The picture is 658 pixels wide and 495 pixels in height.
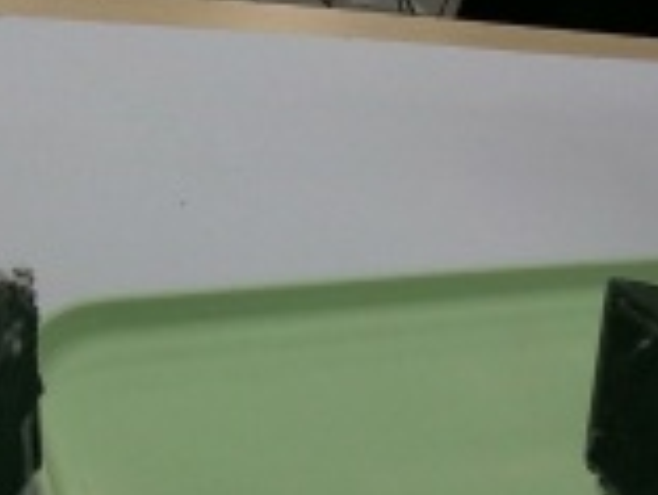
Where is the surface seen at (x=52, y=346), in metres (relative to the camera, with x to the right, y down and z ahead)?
(-0.080, 0.028, 0.255)

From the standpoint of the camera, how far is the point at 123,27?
460 mm

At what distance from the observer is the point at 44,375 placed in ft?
0.81

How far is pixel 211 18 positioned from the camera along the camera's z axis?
0.55 metres

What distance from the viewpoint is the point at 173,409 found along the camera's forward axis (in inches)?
9.98

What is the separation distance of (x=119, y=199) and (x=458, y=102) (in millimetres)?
230

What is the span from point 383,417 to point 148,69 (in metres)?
0.23

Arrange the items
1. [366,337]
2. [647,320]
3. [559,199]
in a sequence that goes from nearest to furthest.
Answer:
[647,320]
[366,337]
[559,199]

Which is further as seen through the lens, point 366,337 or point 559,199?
point 559,199

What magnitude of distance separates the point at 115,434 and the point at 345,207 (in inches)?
6.46

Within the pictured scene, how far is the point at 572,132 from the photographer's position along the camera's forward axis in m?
0.51

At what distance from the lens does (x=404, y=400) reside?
0.936 feet

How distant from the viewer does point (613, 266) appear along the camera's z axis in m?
0.38

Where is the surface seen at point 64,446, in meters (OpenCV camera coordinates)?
(-0.070, 0.052, 0.232)

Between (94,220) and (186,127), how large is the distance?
8.7 cm

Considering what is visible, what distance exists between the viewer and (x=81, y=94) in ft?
1.28

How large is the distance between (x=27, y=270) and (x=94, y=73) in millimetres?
150

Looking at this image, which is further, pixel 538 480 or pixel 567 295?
pixel 567 295

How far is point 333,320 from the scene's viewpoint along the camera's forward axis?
30.6cm

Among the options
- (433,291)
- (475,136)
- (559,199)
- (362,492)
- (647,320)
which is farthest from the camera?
(475,136)

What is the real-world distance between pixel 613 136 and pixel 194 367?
1.112ft

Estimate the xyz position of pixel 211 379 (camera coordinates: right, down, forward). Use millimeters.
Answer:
(-35, 39, 268)

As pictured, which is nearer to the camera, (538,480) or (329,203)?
(538,480)
